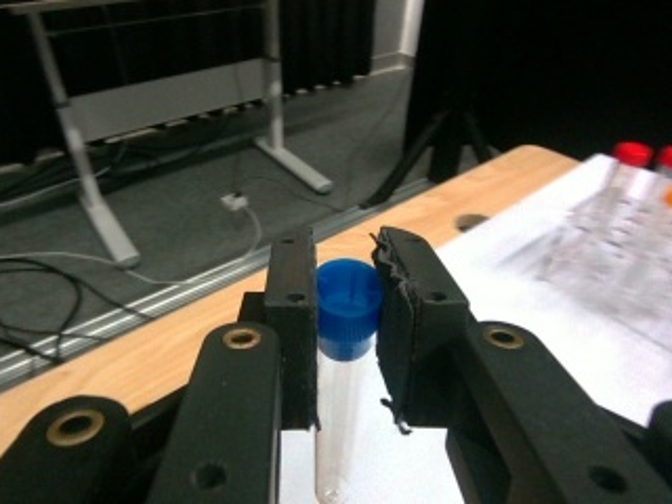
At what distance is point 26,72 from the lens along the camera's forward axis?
162.1 cm

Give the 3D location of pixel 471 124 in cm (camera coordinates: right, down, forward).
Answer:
(45.7, -43.2, 158.6)

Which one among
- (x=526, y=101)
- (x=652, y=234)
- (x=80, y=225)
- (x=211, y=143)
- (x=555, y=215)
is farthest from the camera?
(x=211, y=143)

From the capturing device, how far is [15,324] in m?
1.145

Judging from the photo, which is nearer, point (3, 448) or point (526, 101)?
point (3, 448)

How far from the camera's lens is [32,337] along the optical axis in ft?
3.659

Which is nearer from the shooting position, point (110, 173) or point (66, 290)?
point (66, 290)

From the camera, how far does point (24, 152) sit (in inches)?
68.58

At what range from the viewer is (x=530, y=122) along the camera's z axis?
137.8cm

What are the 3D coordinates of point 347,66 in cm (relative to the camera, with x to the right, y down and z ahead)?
(5.9, -102.6, 252.5)

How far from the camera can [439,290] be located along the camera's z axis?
7.9 centimetres

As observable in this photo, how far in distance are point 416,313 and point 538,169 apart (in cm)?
64.2

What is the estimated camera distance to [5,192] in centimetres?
161.0

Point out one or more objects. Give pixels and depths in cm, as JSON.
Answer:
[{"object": "blue cap", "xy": [347, 305], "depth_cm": 9.5}]

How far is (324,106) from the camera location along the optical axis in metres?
2.353

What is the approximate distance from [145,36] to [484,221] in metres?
1.673

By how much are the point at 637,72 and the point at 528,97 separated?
0.335m

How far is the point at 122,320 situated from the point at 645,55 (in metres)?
1.380
